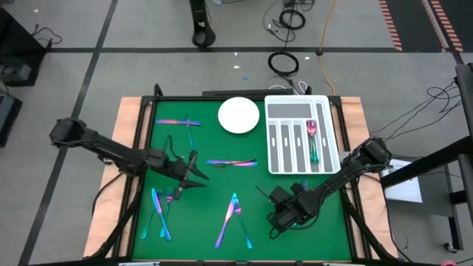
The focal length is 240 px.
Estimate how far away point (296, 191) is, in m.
0.893
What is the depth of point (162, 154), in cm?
75.9
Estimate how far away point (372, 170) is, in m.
0.643
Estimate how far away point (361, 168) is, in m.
0.635
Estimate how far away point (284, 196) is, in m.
0.850
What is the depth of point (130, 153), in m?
0.799
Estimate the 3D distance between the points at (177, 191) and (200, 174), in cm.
9.6
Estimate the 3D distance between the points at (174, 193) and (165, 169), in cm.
9.1
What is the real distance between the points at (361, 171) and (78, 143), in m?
0.824
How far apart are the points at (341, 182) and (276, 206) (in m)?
0.306
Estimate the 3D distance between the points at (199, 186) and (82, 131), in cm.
42.1
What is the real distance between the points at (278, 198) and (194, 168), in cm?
32.2
